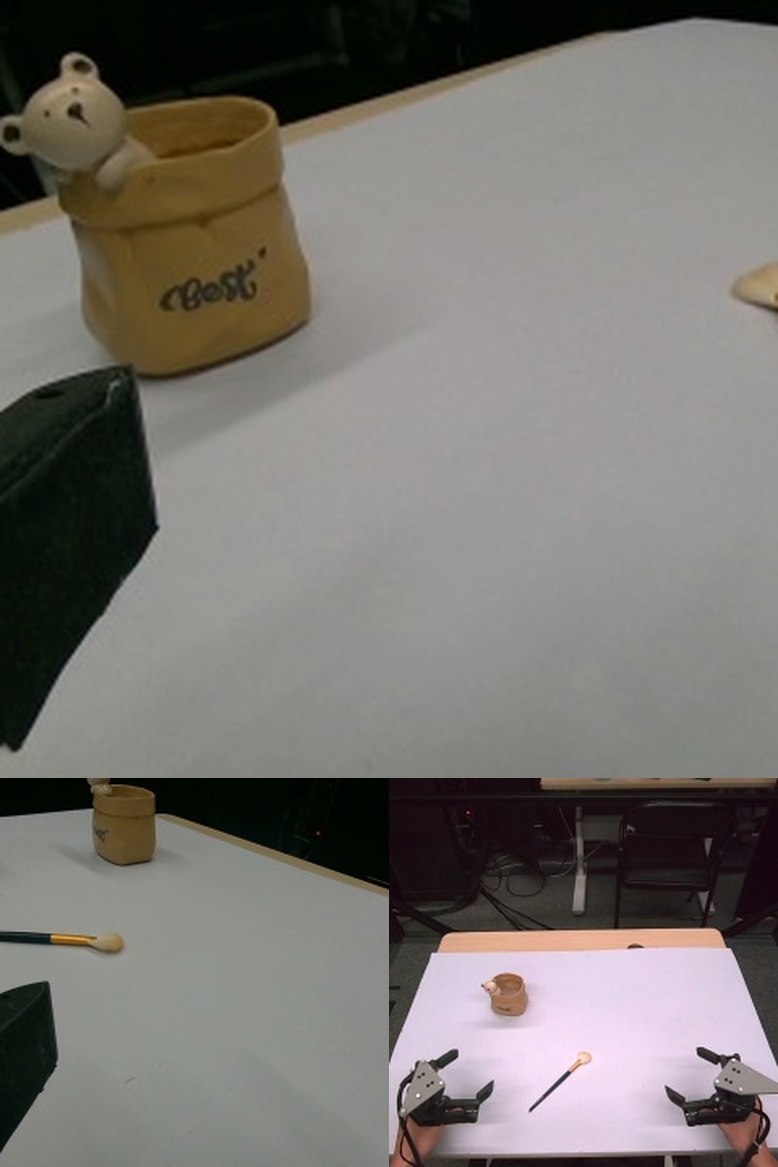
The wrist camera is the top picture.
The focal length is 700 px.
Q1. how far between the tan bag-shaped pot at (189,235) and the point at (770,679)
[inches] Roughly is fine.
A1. 8 inches

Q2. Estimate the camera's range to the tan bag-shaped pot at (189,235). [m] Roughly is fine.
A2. 0.23 metres

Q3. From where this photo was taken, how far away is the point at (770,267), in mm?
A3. 262 millimetres

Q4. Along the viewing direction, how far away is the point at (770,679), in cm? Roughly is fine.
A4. 14 centimetres

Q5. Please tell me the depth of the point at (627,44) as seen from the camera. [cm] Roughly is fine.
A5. 58 centimetres

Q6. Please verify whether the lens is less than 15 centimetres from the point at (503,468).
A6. no

